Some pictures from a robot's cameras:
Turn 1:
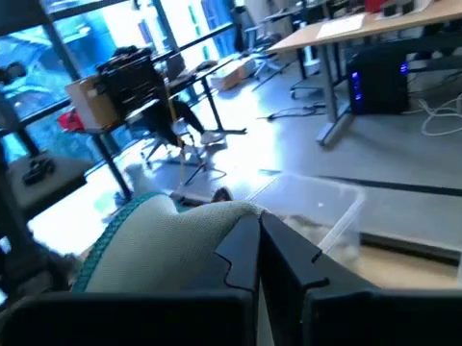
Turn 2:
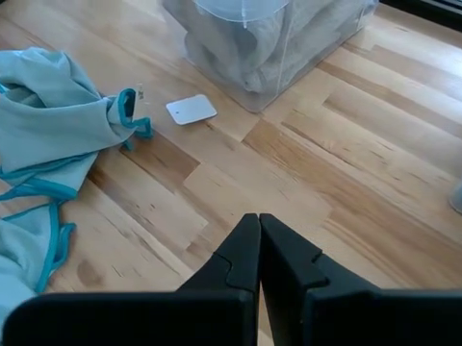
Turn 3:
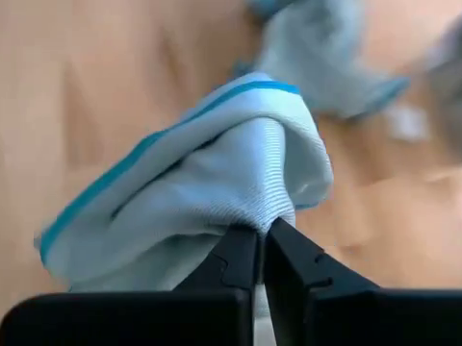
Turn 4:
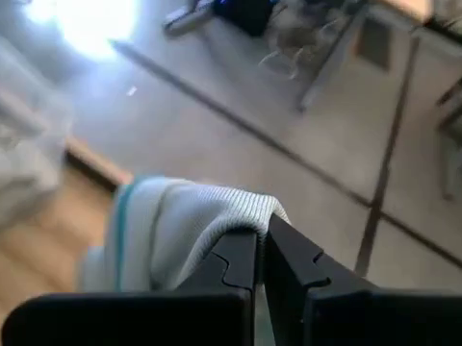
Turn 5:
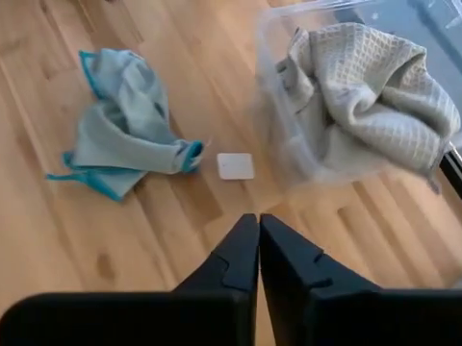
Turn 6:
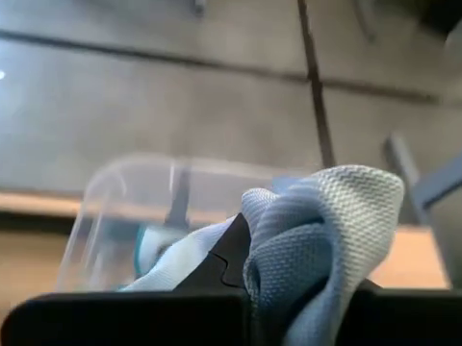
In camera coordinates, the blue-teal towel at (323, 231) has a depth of 0.06m.
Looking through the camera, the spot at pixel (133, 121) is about 1.50m away.
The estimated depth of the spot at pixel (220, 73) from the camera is 1.78m.
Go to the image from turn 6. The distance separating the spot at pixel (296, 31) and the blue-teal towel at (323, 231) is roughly 2.33m.
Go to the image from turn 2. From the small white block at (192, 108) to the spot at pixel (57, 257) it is 0.21m.
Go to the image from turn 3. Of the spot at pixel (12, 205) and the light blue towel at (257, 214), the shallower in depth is the light blue towel at (257, 214).
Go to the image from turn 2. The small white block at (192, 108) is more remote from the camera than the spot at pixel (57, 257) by 0.07m.
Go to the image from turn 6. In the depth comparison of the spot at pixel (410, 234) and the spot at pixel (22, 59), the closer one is the spot at pixel (410, 234).
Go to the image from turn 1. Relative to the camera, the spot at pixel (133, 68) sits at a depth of 2.53m.
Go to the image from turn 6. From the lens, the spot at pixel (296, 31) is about 2.13m away.
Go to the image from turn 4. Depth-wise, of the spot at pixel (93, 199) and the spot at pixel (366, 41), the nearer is the spot at pixel (93, 199).
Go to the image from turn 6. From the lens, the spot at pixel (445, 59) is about 2.32m away.
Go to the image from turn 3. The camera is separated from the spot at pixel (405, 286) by 0.30m.
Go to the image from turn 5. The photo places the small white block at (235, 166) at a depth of 0.42m.
